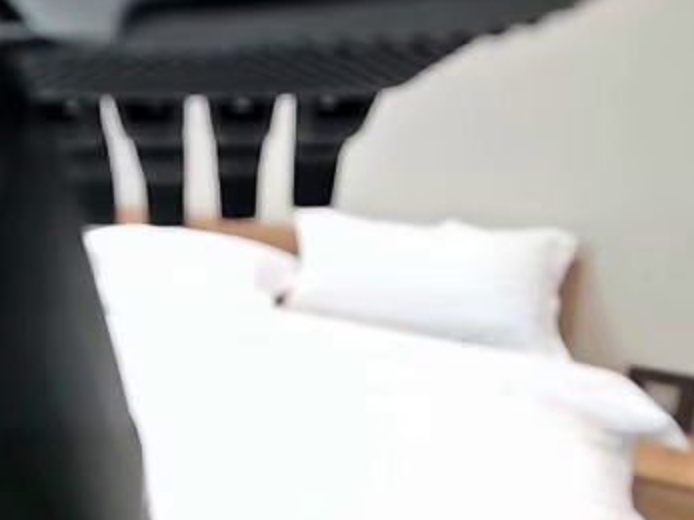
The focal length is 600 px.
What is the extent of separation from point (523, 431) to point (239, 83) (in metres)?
0.79

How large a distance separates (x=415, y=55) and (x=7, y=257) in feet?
0.17

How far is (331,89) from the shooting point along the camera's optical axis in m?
0.08

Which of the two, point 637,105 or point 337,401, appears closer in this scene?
point 337,401

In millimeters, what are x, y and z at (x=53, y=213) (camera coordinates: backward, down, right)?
(-65, -5, -34)

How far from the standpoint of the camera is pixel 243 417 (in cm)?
72.9

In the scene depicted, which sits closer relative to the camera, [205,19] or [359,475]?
[205,19]

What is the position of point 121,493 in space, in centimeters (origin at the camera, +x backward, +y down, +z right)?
(-7.7, 3.1, -3.0)

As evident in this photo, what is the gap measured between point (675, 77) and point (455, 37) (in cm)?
163.3

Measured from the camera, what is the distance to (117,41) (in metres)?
0.06

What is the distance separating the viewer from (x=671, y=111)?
4.925ft

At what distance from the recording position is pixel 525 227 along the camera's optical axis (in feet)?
5.16

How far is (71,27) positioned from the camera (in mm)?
56

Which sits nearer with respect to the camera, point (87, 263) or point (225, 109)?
point (87, 263)

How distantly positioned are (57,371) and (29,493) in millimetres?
14

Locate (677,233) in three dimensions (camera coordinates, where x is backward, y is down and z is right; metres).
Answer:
(-1.551, -0.067, 0.743)

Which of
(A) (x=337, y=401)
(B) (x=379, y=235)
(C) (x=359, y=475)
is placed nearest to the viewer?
(C) (x=359, y=475)

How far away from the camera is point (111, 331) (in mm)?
77

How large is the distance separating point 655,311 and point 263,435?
3.973ft

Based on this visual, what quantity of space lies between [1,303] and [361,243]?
4.505 ft

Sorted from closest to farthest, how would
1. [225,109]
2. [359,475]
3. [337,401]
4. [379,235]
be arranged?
[225,109]
[359,475]
[337,401]
[379,235]

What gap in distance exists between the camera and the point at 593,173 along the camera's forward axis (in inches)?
60.54

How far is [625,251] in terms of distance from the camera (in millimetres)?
1568
